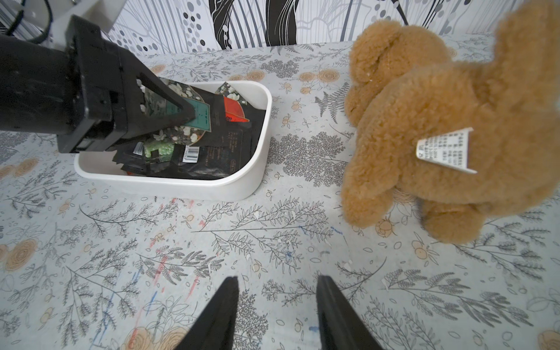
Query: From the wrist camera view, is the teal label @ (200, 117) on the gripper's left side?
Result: yes
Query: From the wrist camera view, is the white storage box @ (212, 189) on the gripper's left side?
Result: yes
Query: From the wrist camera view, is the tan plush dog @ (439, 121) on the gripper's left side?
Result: no
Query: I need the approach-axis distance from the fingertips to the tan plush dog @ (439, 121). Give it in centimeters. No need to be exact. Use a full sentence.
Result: The forward distance from the fingertips along the gripper's pointing direction to the tan plush dog @ (439, 121) is 6 centimeters.
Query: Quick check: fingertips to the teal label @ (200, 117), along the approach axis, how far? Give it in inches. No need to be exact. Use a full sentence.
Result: The teal label @ (200, 117) lies ahead of the gripper tips, along the gripper axis, by 7 inches.
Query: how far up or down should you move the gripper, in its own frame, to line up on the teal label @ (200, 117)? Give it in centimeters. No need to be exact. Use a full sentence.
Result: The up/down offset of the teal label @ (200, 117) from the tool axis, in the end effector's frame, is 4 centimeters up.
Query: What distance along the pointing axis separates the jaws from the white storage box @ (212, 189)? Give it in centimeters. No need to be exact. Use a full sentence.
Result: Along the gripper's pointing direction, the white storage box @ (212, 189) lies ahead of the fingertips by 12 centimeters.
